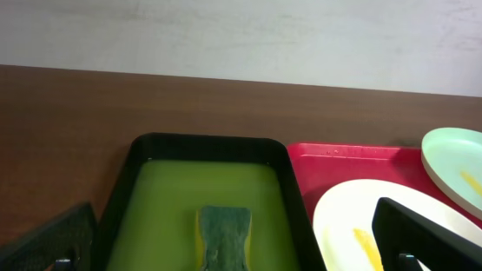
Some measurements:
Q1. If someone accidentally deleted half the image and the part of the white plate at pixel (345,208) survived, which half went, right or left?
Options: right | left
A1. left

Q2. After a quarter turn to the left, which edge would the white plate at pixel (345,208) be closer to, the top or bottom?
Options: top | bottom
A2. top

